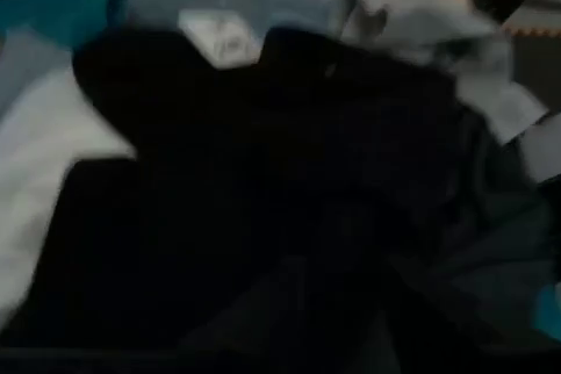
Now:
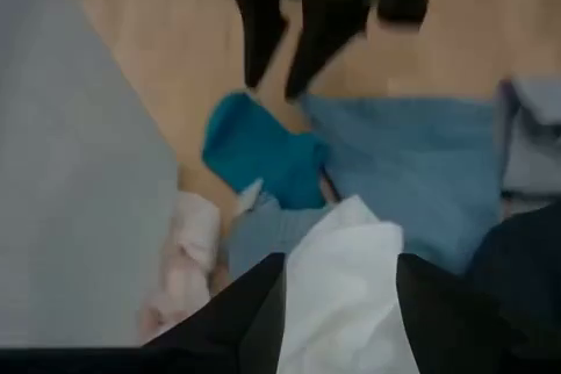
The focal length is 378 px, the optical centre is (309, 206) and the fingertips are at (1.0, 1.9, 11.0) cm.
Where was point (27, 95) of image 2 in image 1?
out of view
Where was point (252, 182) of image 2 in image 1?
[18, 24]
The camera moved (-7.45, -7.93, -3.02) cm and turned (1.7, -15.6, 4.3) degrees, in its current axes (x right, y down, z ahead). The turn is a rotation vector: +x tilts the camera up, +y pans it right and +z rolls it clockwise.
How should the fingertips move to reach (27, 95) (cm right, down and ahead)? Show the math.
Same point in image 1: out of view, so can't triangulate
Estimated depth ≈ 16.4 cm
Right of the camera ≈ -12.4 cm
Down from the camera ≈ -4.9 cm
Offset = (right, down, depth) - fingertips = (-12.4, -4.9, 16.4) - (1.0, 1.9, 11.0) = (-13.4, -6.8, 5.4) cm
Would the fingertips close on that exact spot? no
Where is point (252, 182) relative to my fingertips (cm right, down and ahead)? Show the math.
Same point in image 1: (18, 24)
Lens distortion: small
Corrected for the turn = (18, 24) rotated by (-1.7, 15.6, -4.3) degrees = (149, 78)
Parallax in y = 78 - 182 = -104 px
Pixels from centre = 78 - 206 = -128 px
Depth = (focal length × move down - pixels from centre × move ahead) / parallax = (378 × (-7.93) - (-128) × (-3.02)) / (-104) = (-2997.54 - 386.56) / (-104) = -3384.1 / (-104) = 32.5 cm
Right of the camera = (x - centre x) × depth / focal length = (252 - 309) × 32.5 / 378 = -4.9 cm
Down from the camera = (y - centre y) × depth / focal length = (182 - 206) × 32.5 / 378 = -2.1 cm
Offset = (right, down, depth) - fingertips = (-4.9, -2.1, 32.5) - (1.0, 1.9, 11.0) = (-5.9, -4.0, 21.5) cm
Would the fingertips close on that exact spot? no
